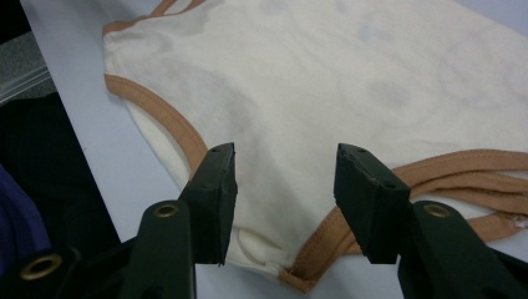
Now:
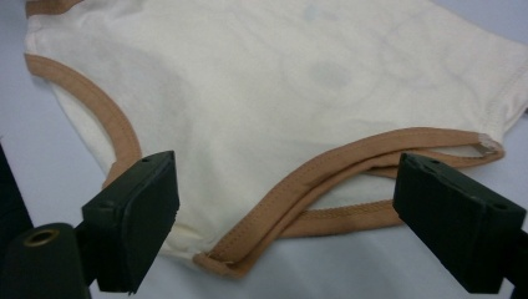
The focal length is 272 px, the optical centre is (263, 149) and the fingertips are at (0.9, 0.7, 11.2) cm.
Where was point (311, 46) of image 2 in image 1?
[368, 66]
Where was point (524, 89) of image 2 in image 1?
out of view
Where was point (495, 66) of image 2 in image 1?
out of view
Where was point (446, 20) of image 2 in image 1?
[508, 38]
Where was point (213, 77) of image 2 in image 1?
[275, 96]
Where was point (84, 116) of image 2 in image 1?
[156, 132]
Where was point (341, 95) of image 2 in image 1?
[401, 115]
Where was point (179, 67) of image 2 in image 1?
[243, 86]
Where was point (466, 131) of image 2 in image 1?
out of view
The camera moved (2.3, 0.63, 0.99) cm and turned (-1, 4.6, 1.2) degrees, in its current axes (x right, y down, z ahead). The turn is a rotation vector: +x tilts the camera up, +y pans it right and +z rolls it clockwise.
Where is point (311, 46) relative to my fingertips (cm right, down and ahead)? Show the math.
In image 1: (368, 66)
Lens distortion: small
With the camera's turn undone = (368, 66) rotated by (1, -4.6, -1.2) degrees = (342, 61)
Parallax in x = 342 - 311 = 31 px
Pixels from centre = 342 - 263 = 79 px
Depth = (focal length * move right - pixels from centre * move ahead) / parallax = (272 * 2.3 - 79 * 0.99) / 31 = (625.6 - 78.21) / 31 = 547.39 / 31 = 17.7 cm
Right of the camera = (x - centre x) * depth / focal length = (311 - 263) * 17.7 / 272 = 3.1 cm
Down from the camera = (y - centre y) * depth / focal length = (46 - 149) * 17.7 / 272 = -6.7 cm
From the fingertips = (right, down, depth) - fingertips = (3.1, -6.7, 17.7) - (0.9, 0.7, 11.2) = (2.2, -7.4, 6.5) cm
Would the fingertips close on that exact spot? no
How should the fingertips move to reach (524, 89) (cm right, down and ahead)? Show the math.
In image 1: out of view, so can't triangulate
Depth ≈ 14.6 cm
Right of the camera ≈ 14.2 cm
Down from the camera ≈ -3.3 cm
From the fingertips = (right, down, depth) - fingertips = (14.2, -3.3, 14.6) - (0.9, 0.7, 11.2) = (13.3, -4.0, 3.4) cm
Would the fingertips close on that exact spot? no
